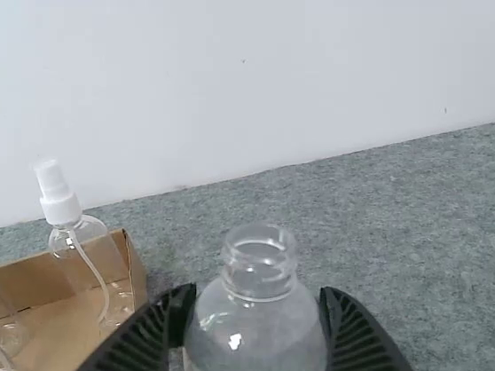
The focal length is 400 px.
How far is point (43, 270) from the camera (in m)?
0.35
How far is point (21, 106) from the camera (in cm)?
40.1
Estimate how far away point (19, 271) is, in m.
0.34
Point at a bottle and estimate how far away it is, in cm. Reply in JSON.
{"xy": [255, 351], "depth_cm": 11.4}
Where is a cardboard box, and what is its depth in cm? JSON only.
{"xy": [66, 335], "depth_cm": 33.4}
